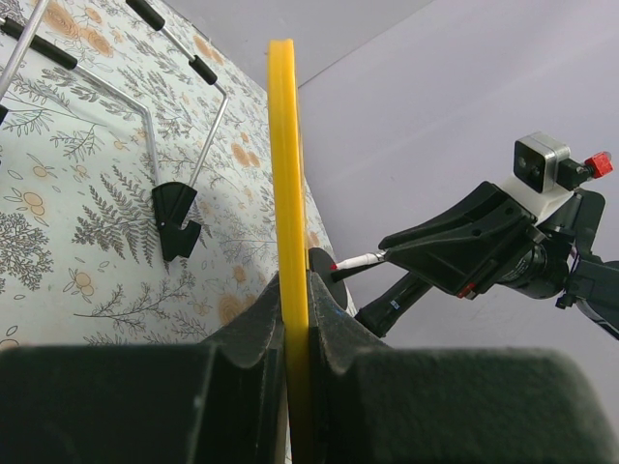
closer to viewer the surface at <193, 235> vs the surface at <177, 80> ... The surface at <193, 235>
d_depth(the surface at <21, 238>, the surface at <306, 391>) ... 133 mm
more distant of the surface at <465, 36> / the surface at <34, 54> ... The surface at <465, 36>
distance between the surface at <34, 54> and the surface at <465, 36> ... 714 mm
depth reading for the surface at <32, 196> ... 241 mm
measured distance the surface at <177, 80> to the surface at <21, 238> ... 323 mm
